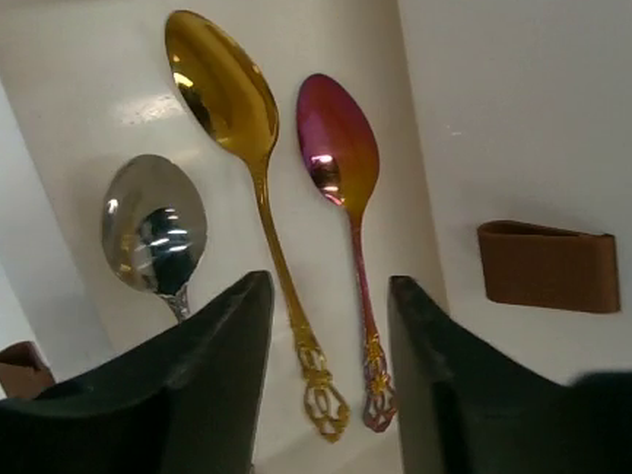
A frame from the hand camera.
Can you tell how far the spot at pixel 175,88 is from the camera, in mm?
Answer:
205 mm
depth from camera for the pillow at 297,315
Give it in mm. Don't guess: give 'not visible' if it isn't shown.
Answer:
not visible
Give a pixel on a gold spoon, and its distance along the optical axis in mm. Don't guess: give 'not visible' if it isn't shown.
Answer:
222,95, 205 mm
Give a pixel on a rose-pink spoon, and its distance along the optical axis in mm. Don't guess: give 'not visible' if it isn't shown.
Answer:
337,146, 233 mm
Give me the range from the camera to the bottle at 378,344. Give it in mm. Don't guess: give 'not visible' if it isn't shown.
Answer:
not visible
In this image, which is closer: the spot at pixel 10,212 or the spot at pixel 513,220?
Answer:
the spot at pixel 10,212
